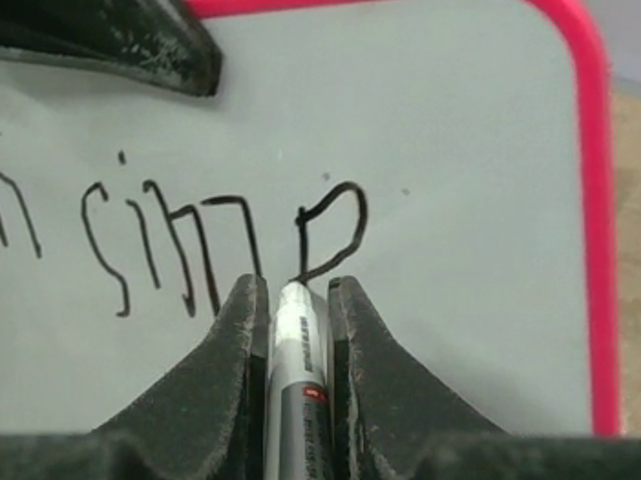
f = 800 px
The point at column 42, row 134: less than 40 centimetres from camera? yes
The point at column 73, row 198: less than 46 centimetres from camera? yes
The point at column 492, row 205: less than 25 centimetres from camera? yes
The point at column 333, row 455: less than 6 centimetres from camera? no
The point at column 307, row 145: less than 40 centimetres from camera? yes
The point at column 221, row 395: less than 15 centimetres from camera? yes
